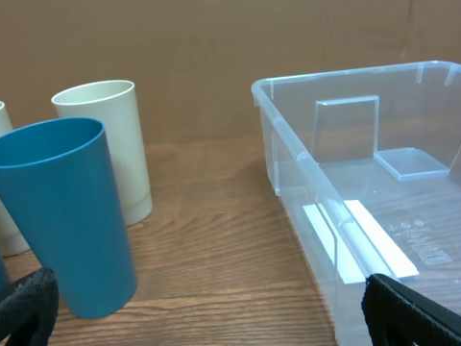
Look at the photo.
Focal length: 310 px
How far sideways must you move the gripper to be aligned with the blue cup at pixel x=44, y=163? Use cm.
10.8cm to the left

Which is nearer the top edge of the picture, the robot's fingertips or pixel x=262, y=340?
the robot's fingertips

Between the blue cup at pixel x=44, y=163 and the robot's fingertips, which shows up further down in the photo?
the robot's fingertips

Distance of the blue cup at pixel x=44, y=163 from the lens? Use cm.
20.0cm

